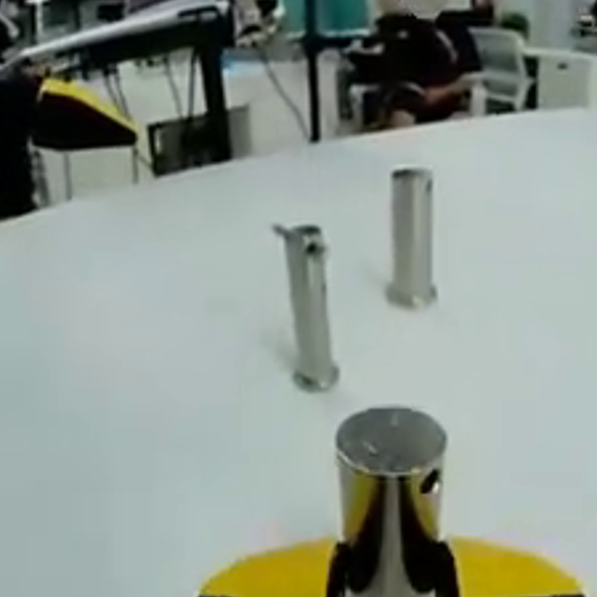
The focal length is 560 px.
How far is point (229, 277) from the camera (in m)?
0.317
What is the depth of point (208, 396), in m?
0.214
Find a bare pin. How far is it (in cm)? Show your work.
Pixel: (412, 237)
Edges: (411, 168), (411, 306)
Size in pixels = 306 - 168 = 138 px
Physical size: about 6.7 cm
Distance from the camera = focal length * physical size / size in pixels = 560 * 6.7 / 138 = 27.2 cm
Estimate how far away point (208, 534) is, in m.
0.151
